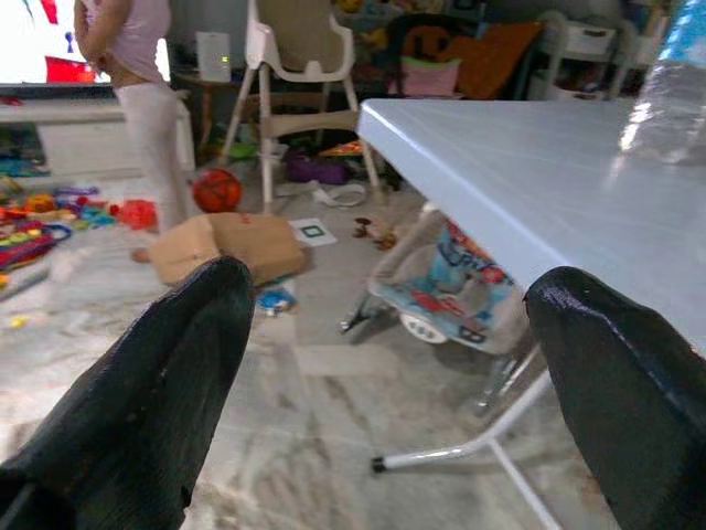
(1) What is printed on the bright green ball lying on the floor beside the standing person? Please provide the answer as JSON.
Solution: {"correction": "The ball beside the standing person is red-orange with dark markings, not bright green.", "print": "not clearly legible"}
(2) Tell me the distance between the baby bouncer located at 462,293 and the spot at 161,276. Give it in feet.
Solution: Roughly 3.0 ft.
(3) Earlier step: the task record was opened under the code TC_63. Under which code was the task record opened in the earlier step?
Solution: TC_63
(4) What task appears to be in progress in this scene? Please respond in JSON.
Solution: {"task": "unclear; possibly tidying or picking up items in a cluttered room", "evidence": "the gripper is open and empty, and toys are scattered on the floor"}
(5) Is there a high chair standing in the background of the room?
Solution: Yes, there is.
